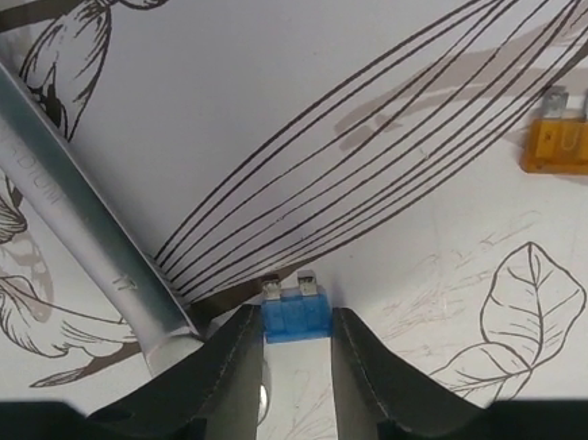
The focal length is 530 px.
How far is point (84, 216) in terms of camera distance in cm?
13.5

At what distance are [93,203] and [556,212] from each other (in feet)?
0.39

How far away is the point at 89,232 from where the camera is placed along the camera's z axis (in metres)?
0.14

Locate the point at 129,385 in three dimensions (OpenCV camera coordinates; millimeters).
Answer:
(-52, 53, 165)

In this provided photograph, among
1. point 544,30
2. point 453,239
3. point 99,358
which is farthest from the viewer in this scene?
point 99,358

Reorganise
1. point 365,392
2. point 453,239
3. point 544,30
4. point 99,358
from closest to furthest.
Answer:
1. point 365,392
2. point 544,30
3. point 453,239
4. point 99,358

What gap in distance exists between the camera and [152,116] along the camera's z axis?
13.0 centimetres

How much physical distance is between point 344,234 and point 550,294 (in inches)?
2.40

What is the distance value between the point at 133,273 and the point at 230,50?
0.205 ft

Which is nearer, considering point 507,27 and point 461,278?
point 507,27

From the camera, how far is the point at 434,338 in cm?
15.3

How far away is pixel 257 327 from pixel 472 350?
0.217ft

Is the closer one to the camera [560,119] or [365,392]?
[365,392]

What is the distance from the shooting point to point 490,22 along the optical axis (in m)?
0.12

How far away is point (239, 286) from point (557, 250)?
0.09 m

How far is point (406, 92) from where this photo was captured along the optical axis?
0.12 m

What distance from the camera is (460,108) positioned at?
12.6cm

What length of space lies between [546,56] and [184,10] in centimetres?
8.2

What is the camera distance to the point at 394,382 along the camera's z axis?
0.283ft

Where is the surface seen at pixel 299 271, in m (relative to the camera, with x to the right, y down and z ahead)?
(0.001, 0.014, 0.146)

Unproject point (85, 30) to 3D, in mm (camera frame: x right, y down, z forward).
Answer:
(-47, -43, 123)

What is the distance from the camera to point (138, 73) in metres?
0.13
